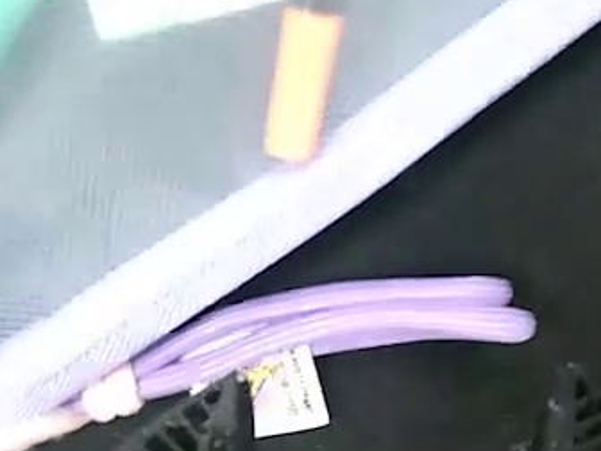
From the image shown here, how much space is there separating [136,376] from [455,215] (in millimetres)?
78

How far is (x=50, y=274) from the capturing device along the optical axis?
6.92 inches

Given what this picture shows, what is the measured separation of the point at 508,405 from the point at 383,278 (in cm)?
4.5

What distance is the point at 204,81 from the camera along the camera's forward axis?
6.45 inches

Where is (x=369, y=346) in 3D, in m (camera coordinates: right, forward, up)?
(0.015, 0.179, -0.027)

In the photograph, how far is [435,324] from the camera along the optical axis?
0.567 feet

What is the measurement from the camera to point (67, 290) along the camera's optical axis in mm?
177

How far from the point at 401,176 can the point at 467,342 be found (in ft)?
0.138

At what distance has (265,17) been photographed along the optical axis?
16.0cm

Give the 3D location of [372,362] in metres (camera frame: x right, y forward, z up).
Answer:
(0.017, 0.182, -0.031)

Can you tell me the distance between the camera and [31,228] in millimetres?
173

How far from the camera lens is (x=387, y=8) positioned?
0.159 metres

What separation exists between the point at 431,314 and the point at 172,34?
0.077 metres

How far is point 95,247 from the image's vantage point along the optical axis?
0.570 ft
